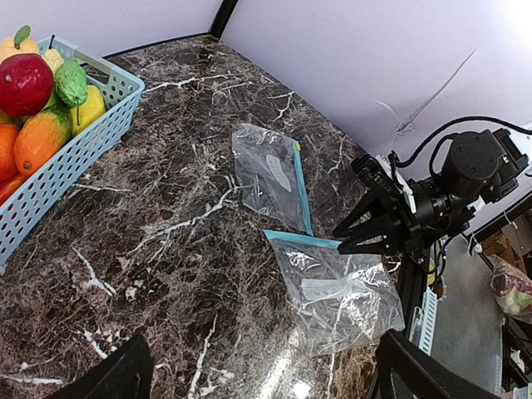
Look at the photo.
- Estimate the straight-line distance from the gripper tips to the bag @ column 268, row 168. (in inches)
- ~15.5 inches.
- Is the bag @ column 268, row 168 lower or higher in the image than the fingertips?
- Higher.
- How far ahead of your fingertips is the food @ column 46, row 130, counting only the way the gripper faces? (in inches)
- ~6.4 inches.
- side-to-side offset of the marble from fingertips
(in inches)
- Left: 5.0 inches.
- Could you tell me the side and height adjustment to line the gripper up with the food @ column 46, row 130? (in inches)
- Left: 8.2 inches / up: 2.4 inches.
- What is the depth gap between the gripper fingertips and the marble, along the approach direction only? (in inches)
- ~7.8 inches.
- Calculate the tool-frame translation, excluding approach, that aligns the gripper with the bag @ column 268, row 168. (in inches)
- Right: 0.5 inches / down: 2.2 inches.
